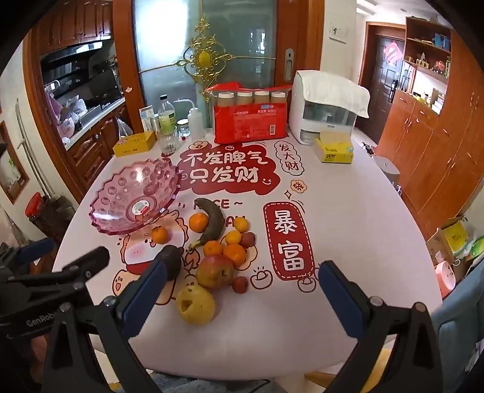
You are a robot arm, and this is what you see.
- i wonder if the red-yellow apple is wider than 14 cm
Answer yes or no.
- no
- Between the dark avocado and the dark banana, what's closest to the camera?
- the dark avocado
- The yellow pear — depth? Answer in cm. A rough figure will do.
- approx. 25 cm
